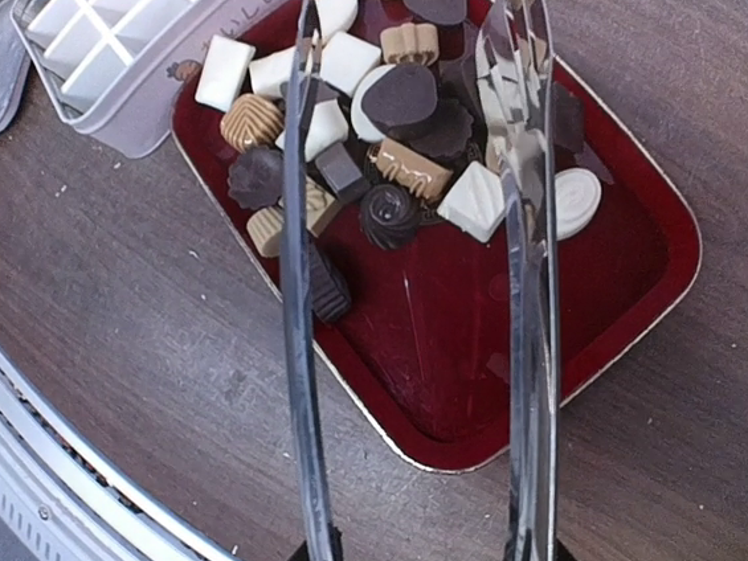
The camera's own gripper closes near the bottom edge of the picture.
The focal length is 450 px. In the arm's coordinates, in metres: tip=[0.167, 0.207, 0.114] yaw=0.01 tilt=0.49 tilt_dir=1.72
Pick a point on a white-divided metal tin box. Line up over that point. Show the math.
White-divided metal tin box: pixel (115, 56)
Where the gripper would land: (446, 449)
Offset right in the picture ≈ -0.171 m
Offset up in the picture ≈ 0.200 m
Picture right, in the arm's axes = (cos(yaw), sin(yaw)) = (cos(0.01), sin(0.01)) = (1.000, 0.010)
Picture up, in the arm's axes = (-sin(yaw), cos(yaw)) = (-0.010, 1.000)
Move = offset right × picture right + offset up × picture up = -0.171 × (1.000, 0.010) + 0.200 × (-0.010, 1.000) = (-0.173, 0.198) m
Goal = tip + move = (0.167, 0.207) + (-0.173, 0.198) = (-0.006, 0.405) m
Distance to move = √((-0.173)² + 0.198²) = 0.263 m
Lined up before moving (within 0.02 m)? 0.263 ≥ 0.02, so no
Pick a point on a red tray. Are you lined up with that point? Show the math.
Red tray: pixel (419, 351)
Where the gripper would land: (446, 449)
Offset right in the picture ≈ -0.013 m
Offset up in the picture ≈ 0.042 m
Picture right, in the arm's axes = (cos(yaw), sin(yaw)) = (cos(0.01), sin(0.01)) = (1.000, 0.010)
Picture up, in the arm's axes = (-sin(yaw), cos(yaw)) = (-0.010, 1.000)
Move = offset right × picture right + offset up × picture up = -0.013 × (1.000, 0.010) + 0.042 × (-0.010, 1.000) = (-0.013, 0.042) m
Goal = tip + move = (0.167, 0.207) + (-0.013, 0.042) = (0.154, 0.249) m
Distance to move = √((-0.013)² + 0.042²) = 0.044 m
Lined up (within 0.02 m)? 0.044 ≥ 0.02, so no
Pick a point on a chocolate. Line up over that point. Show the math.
Chocolate: pixel (392, 217)
Where the gripper would land: (446, 449)
Offset right in the picture ≈ -0.020 m
Offset up in the picture ≈ 0.098 m
Picture right, in the arm's axes = (cos(yaw), sin(yaw)) = (cos(0.01), sin(0.01)) = (1.000, 0.010)
Picture up, in the arm's axes = (-sin(yaw), cos(yaw)) = (-0.010, 1.000)
Move = offset right × picture right + offset up × picture up = -0.020 × (1.000, 0.010) + 0.098 × (-0.010, 1.000) = (-0.021, 0.098) m
Goal = tip + move = (0.167, 0.207) + (-0.021, 0.098) = (0.146, 0.305) m
Distance to move = √((-0.021)² + 0.098²) = 0.100 m
Lined up before moving (within 0.02 m)? 0.100 ≥ 0.02, so no
